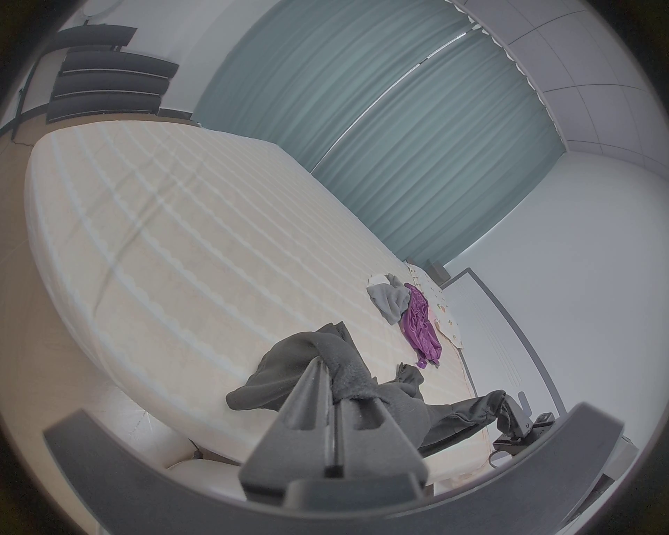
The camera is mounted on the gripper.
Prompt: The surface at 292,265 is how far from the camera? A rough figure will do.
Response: 0.4m.

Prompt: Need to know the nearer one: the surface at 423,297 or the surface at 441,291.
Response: The surface at 423,297.

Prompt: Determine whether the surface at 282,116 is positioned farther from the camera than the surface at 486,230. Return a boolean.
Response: False

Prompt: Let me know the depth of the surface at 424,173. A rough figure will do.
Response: 1.4m.

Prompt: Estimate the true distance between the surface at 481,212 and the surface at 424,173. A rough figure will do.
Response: 0.8m.

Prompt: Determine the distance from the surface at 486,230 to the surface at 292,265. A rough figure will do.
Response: 2.1m.

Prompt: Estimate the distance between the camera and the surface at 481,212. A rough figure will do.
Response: 1.5m.

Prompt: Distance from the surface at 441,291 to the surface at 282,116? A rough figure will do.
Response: 2.2m.

